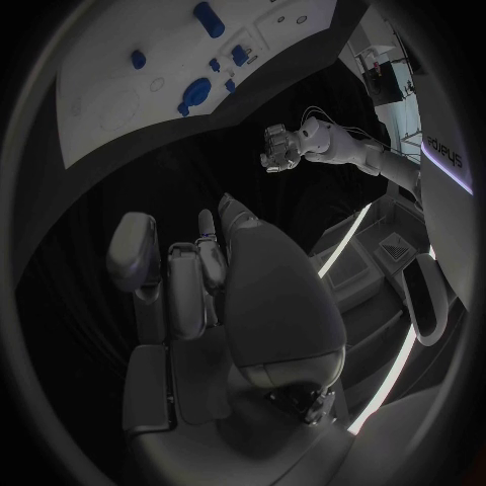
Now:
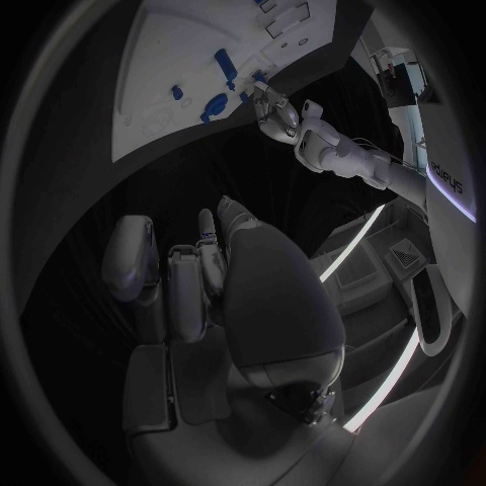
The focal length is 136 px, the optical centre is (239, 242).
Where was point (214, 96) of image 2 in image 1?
[193, 80]
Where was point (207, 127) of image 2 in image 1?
[187, 123]
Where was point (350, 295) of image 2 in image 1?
[343, 294]
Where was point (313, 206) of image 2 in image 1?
[304, 208]
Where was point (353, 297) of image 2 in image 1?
[347, 295]
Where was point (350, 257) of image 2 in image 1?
[341, 256]
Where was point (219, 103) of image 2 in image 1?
[200, 90]
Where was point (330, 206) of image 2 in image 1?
[321, 207]
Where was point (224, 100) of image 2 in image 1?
[206, 87]
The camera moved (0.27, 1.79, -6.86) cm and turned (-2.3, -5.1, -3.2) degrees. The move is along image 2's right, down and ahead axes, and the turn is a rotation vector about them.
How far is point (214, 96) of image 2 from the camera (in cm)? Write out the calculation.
Match in image 1: (193, 80)
Lens distortion: too large to triangulate
Estimated depth ~ 23.5 cm
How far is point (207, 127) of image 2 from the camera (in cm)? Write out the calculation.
Match in image 1: (187, 123)
Lens distortion: too large to triangulate
Estimated depth ~ 37.6 cm
